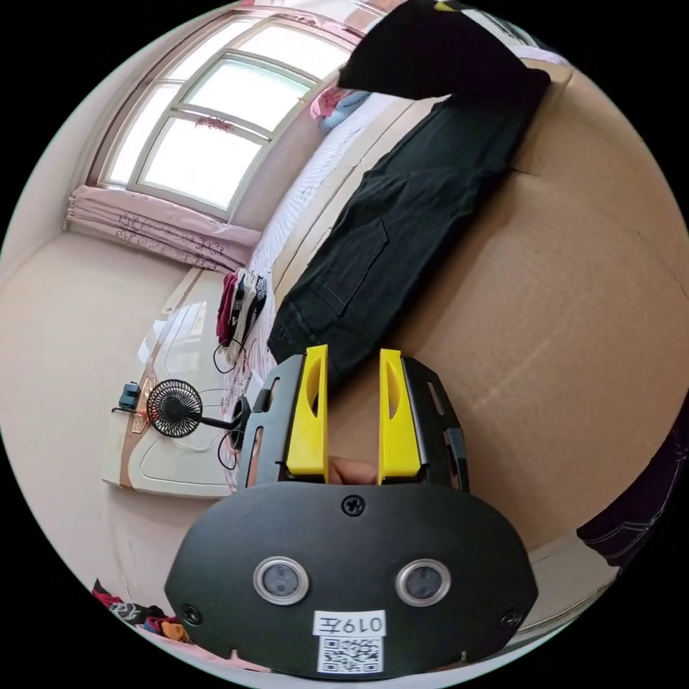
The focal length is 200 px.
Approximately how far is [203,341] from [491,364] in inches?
68.05

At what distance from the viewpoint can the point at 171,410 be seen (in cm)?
56.0

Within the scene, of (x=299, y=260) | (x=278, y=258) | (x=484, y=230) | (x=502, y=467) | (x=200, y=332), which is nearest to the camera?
(x=502, y=467)

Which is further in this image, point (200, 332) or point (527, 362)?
point (200, 332)

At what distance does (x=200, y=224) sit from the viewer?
1732 millimetres

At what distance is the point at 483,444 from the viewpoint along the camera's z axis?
13.6 centimetres

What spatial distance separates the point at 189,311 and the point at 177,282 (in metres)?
0.744

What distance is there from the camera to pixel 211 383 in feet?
3.694

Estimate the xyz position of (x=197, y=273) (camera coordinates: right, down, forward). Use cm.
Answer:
(-186.1, -92.0, 196.0)

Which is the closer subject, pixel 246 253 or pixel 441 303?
pixel 441 303

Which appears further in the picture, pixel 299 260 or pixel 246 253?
pixel 246 253

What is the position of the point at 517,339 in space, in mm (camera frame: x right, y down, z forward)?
(139, -8, 133)

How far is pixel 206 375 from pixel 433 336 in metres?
1.423

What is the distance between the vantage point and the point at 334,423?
27.3cm

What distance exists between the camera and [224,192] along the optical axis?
6.341 ft

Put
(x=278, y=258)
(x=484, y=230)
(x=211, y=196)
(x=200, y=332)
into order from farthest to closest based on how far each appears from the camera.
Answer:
(x=211, y=196)
(x=200, y=332)
(x=278, y=258)
(x=484, y=230)

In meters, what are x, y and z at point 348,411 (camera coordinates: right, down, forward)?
(-0.002, 0.082, 0.258)

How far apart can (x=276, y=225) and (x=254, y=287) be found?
98.4cm

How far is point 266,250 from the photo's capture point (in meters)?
1.478

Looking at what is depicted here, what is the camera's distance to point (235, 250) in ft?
7.002

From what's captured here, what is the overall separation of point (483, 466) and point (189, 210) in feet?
10.147

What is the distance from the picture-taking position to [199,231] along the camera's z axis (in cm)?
177.4

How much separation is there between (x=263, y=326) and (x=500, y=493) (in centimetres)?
92.0
